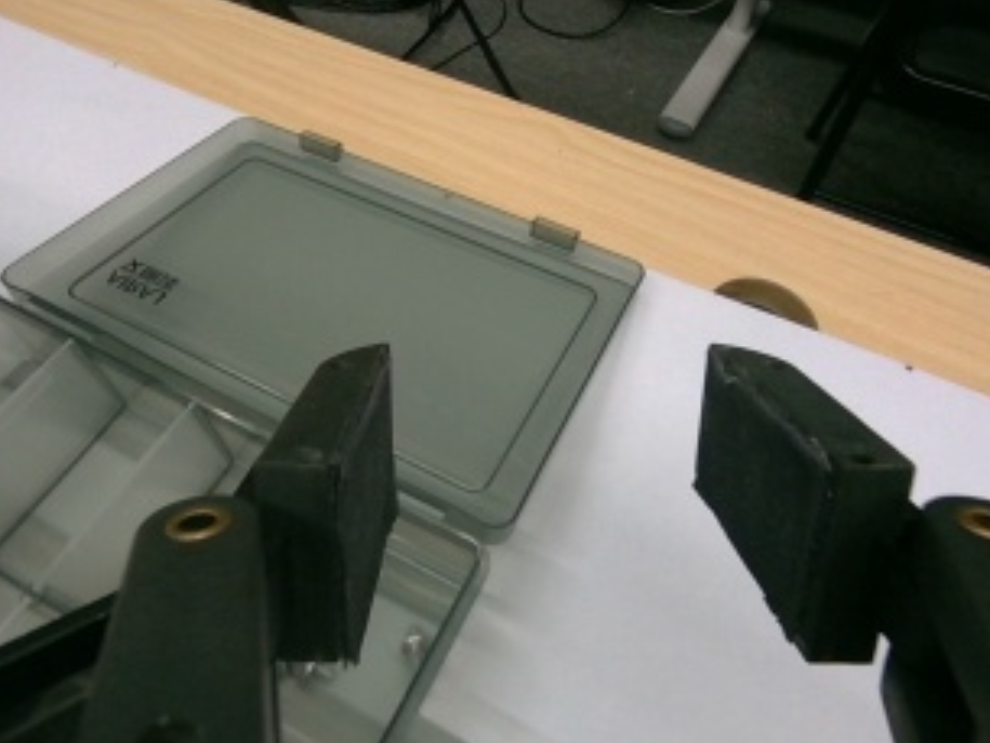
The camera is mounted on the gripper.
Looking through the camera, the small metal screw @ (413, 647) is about 211 millimetres away.
